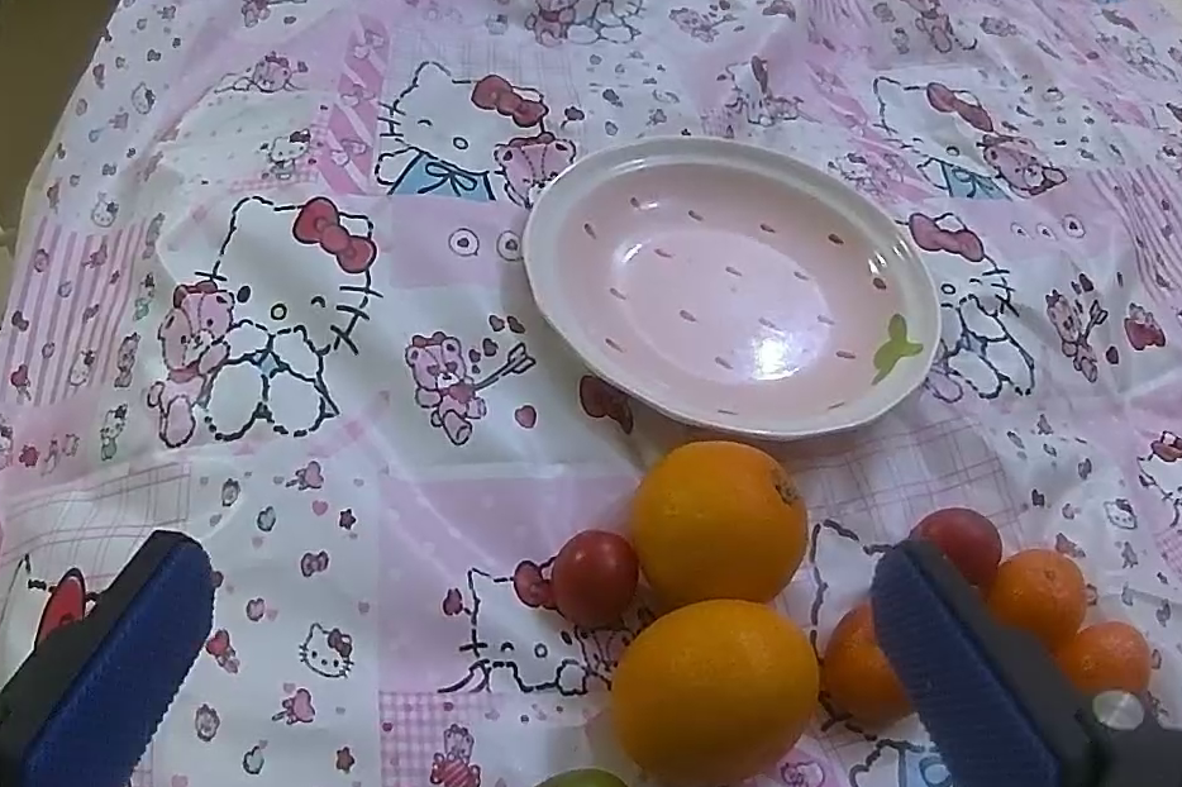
Question: What is the depth value of the pink plate, in cm? Tell me briefly.
Answer: Estimated at 37.8 centimetres.

Question: is the red tomato near 595,577 over 1 centimetre wide
Answer: Yes

Question: How far is the pink cartoon-print cloth from me, looking through this camera, in cm? Tell me briefly.
Answer: Roughly 30.9 centimetres from the viewpoint.

